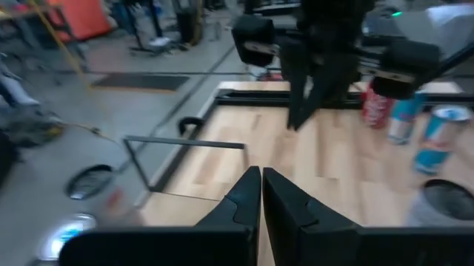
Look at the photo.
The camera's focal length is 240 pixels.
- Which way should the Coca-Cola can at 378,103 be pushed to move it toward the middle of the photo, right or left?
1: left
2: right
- 1
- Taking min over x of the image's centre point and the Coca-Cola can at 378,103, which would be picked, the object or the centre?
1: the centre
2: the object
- 1
